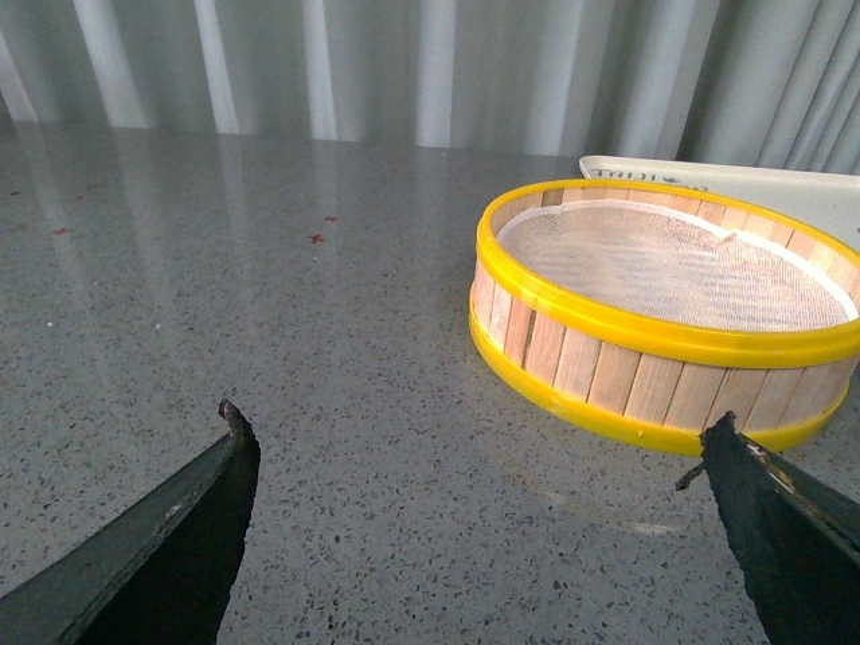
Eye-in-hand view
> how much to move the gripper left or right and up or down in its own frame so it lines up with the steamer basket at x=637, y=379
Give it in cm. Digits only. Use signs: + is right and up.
[8.5, -6.9]
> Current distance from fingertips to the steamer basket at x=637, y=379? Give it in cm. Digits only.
16.2
